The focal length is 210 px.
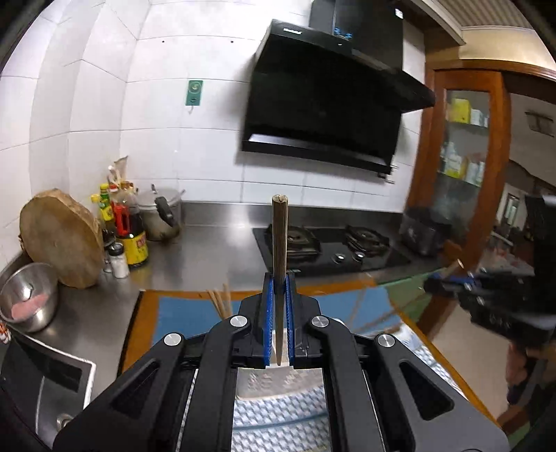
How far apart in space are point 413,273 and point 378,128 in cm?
79.2

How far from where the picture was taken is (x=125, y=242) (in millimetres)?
569

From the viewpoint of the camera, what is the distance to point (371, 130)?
1022mm

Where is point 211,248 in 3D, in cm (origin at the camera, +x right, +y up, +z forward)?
(-28.0, -9.8, 84.2)

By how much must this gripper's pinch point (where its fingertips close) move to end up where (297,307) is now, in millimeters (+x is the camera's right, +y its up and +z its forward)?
(8, -2, -40)

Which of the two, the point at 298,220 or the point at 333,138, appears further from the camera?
the point at 298,220

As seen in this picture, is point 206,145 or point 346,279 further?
point 206,145

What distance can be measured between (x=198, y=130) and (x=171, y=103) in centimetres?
19.8

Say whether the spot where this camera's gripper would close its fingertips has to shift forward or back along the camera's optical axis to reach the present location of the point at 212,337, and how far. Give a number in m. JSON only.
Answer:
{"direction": "back", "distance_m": 0.060}

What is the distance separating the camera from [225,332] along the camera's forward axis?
0.075 metres

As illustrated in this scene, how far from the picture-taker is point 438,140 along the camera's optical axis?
1098mm

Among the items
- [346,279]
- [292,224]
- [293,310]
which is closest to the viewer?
[293,310]

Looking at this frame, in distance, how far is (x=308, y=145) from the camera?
1.004 meters

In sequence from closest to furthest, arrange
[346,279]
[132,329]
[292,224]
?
[132,329] < [346,279] < [292,224]

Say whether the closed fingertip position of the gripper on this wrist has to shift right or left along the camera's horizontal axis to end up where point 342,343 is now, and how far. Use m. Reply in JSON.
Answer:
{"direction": "right", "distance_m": 0.023}

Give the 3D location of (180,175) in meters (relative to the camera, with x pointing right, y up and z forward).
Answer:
(-0.481, 0.239, 0.939)

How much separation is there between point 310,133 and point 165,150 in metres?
0.702

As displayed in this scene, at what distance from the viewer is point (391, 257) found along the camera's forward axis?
981 mm

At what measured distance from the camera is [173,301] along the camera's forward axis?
48.2cm

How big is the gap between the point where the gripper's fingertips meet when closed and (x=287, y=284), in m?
0.018

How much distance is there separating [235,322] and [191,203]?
3.309ft

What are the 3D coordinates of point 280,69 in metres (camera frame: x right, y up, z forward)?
(0.001, 0.677, 0.759)

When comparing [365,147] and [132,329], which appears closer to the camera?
[132,329]

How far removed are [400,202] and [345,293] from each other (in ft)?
3.599

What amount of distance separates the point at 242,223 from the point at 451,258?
4.176 feet

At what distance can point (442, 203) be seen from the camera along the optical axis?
3.764ft

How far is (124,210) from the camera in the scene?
55.5 cm
